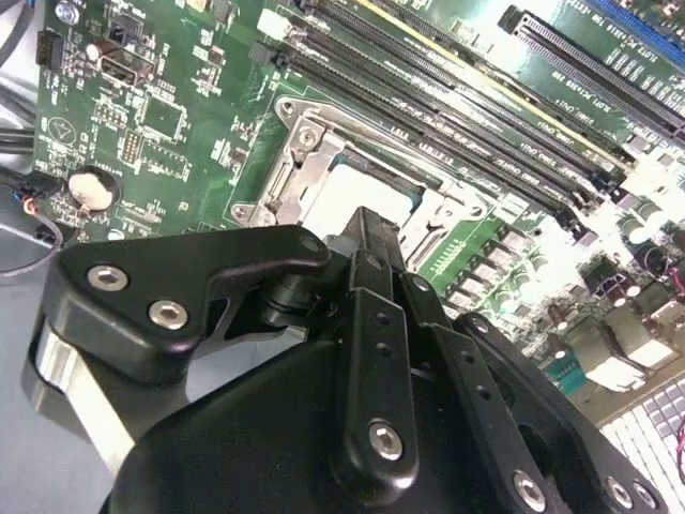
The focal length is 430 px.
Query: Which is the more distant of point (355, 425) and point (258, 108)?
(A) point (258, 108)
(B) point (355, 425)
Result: (A) point (258, 108)
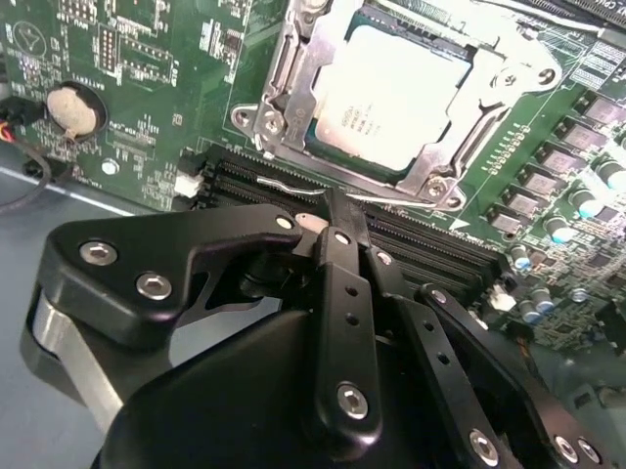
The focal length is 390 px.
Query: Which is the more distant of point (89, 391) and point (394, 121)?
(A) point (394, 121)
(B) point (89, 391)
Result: (A) point (394, 121)
